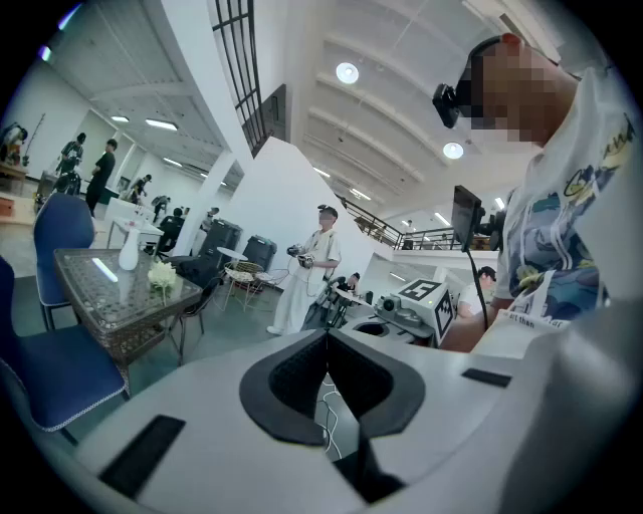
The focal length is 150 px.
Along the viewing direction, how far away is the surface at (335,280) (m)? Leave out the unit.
3.102
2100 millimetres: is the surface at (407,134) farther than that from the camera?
Yes.
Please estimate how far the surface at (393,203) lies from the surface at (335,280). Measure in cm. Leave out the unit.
623.7
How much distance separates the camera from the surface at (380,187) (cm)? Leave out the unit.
716.8
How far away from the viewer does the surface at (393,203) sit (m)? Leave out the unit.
7.239
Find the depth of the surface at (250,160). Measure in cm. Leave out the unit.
320.8
